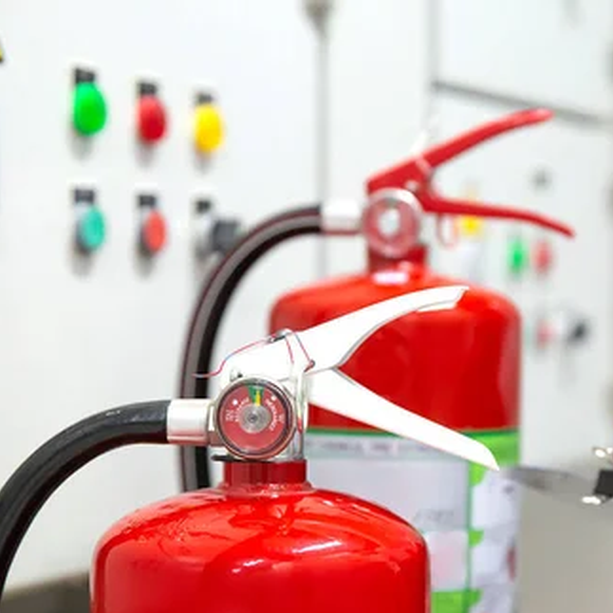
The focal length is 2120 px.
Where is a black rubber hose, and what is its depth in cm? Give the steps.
Position in the image: (219, 308)
Opposite edges: (181, 482), (279, 213)
Size in pixels = sqrt((279 - 181)^2 + (482 - 213)^2) = 286 px
Actual size ≈ 17.5 cm
Distance = focal length * actual size / size in pixels = 2120 * 17.5 / 286 = 129.7 cm
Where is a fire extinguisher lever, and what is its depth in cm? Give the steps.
Position in the image: (317, 384)
Opposite edges: (173, 410), (458, 300)
Size in pixels = sqrt((458 - 173)^2 + (410 - 300)^2) = 305 px
Actual size ≈ 14.7 cm
Distance = focal length * actual size / size in pixels = 2120 * 14.7 / 305 = 102.2 cm
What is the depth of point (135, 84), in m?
1.368
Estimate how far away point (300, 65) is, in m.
1.540
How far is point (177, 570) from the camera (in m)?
0.980
